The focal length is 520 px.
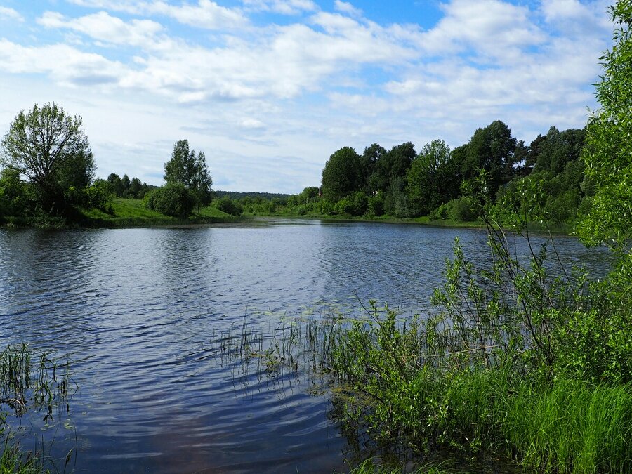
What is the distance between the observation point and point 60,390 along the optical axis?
466 inches

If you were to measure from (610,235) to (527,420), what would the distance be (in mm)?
5866

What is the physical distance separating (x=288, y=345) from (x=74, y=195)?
230 feet

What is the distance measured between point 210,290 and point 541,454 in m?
21.0

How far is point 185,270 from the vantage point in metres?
34.5

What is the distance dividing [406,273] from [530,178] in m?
24.3

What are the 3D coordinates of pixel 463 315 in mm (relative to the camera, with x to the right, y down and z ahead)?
(5503, 2955, 19899)

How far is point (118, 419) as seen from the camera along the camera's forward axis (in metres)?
10.6

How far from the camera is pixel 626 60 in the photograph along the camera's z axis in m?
11.2

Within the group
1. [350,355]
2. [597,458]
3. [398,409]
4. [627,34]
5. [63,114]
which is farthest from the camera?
[63,114]

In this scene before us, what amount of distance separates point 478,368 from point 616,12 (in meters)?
8.28

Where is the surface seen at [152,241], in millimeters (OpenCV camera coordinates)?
(-18319, 478, 56521)

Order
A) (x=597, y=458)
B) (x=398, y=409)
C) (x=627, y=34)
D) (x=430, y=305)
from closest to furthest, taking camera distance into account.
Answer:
(x=597, y=458), (x=398, y=409), (x=627, y=34), (x=430, y=305)

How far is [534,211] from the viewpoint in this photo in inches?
416

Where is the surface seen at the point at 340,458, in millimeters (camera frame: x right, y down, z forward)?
(419, 3972, 9301)

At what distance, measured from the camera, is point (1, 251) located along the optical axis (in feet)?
128

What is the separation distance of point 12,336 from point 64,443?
878 cm

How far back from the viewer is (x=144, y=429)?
10.3 meters

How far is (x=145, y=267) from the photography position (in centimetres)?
3501

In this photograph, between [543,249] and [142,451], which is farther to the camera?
[543,249]

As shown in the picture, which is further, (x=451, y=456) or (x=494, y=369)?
(x=494, y=369)

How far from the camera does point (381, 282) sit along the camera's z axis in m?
30.9

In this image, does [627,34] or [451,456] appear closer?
[451,456]
